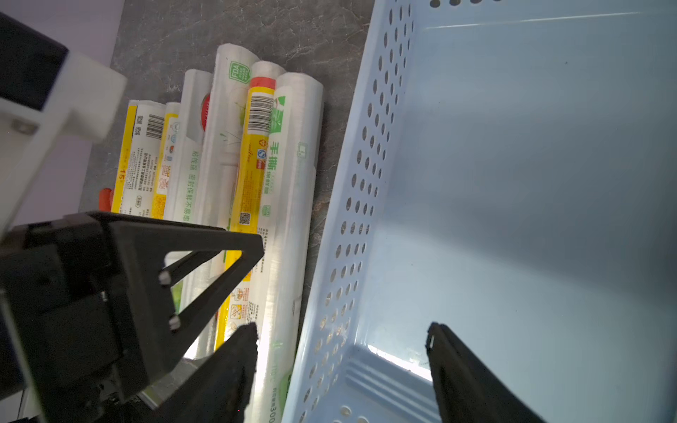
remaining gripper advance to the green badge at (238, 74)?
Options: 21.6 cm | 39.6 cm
21.6 cm

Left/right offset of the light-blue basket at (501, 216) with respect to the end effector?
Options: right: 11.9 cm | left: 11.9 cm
right: 11.9 cm

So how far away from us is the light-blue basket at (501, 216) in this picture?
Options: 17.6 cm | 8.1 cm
17.6 cm

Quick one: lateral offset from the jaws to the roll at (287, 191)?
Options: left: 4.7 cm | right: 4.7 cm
left: 4.7 cm

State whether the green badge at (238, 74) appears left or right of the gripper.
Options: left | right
left

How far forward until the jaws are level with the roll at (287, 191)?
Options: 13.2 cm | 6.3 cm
13.2 cm

